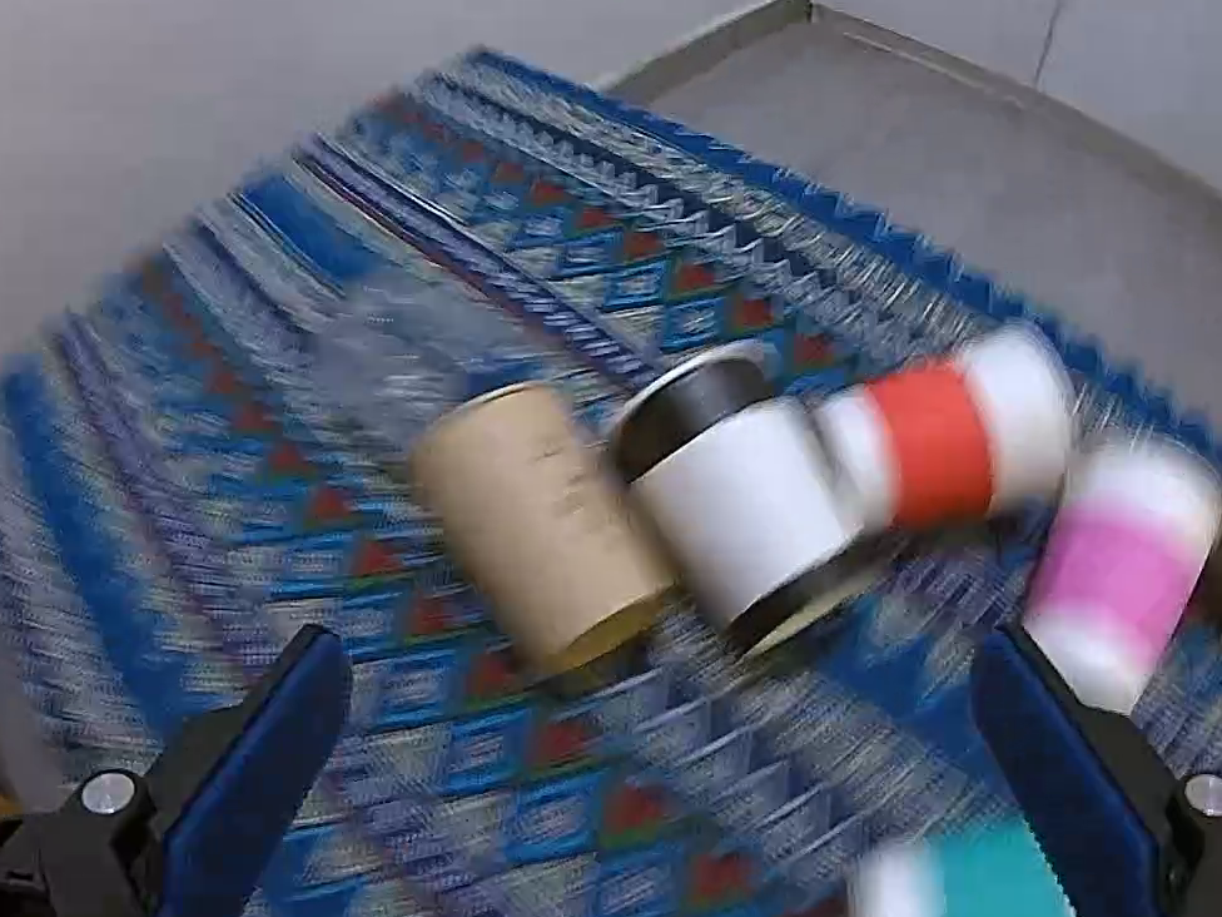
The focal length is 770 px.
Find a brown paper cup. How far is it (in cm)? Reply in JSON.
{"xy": [521, 492], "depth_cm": 24.4}
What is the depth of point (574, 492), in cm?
24.4
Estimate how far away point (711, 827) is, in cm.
23.4
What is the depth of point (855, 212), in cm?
41.3
